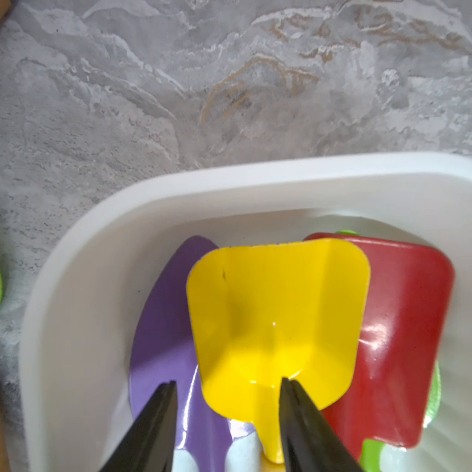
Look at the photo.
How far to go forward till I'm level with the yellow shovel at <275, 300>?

Roughly 29 millimetres.

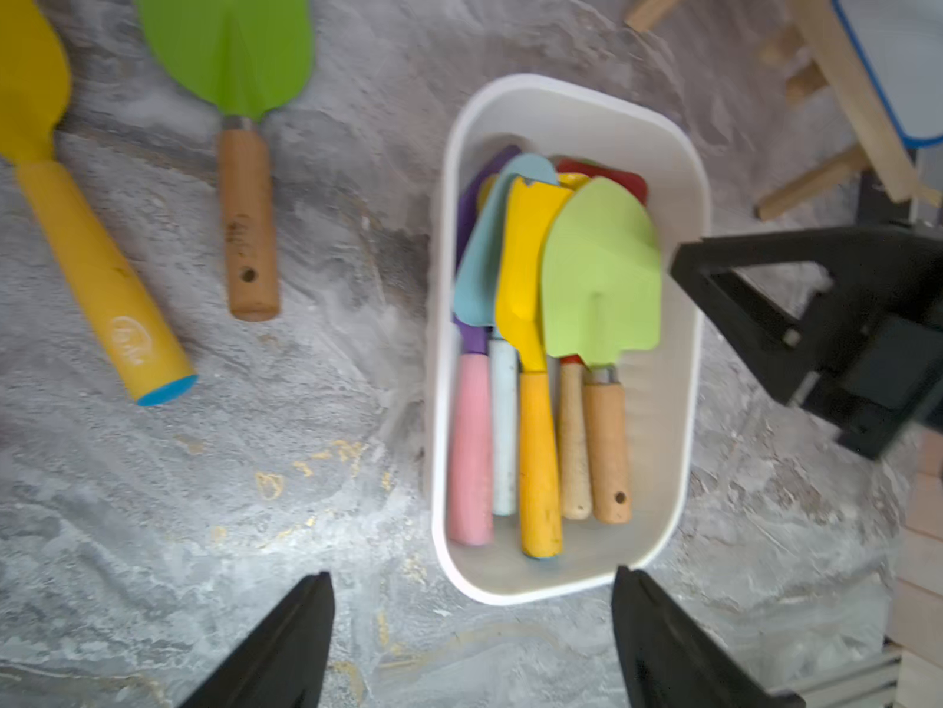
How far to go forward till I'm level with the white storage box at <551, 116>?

Roughly 162 millimetres.

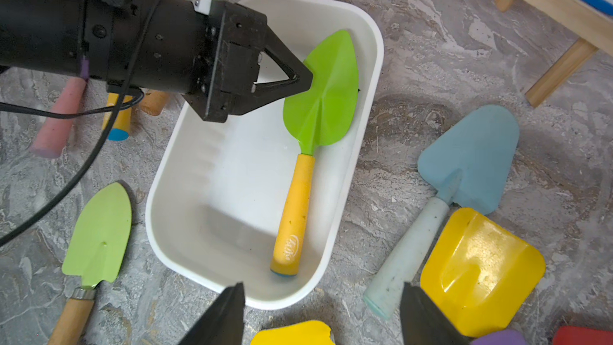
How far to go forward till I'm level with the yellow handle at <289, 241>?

Roughly 115 millimetres.

